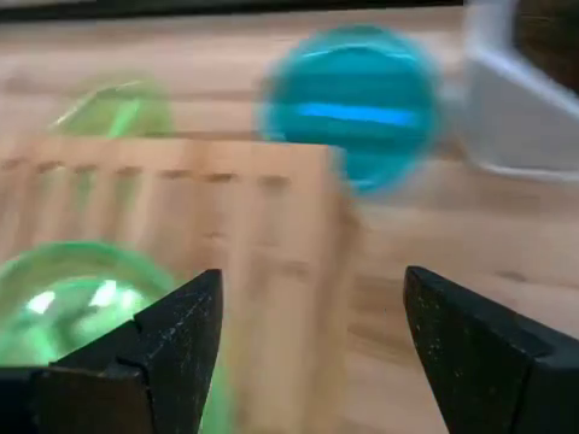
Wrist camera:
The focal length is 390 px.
Input: So how far away from us is the surface at (204, 134) in this picture?
Output: 387 millimetres
Input: So how far away from us is the surface at (85, 265) in this picture?
Output: 186 millimetres
Input: So how far away from us is the surface at (121, 336) in this picture?
Output: 66 millimetres
Input: So how far away from us is the surface at (257, 245) in this picture?
Output: 176 millimetres
Input: So how far away from us is the surface at (25, 274) in this picture?
Output: 187 millimetres
Input: So how far away from us is the surface at (433, 22) in this picture?
Output: 351 millimetres
Input: distance from camera to the surface at (91, 330)?
Output: 182 millimetres
Input: Tell me the distance between the surface at (257, 245) and the surface at (91, 330).
Output: 90 millimetres
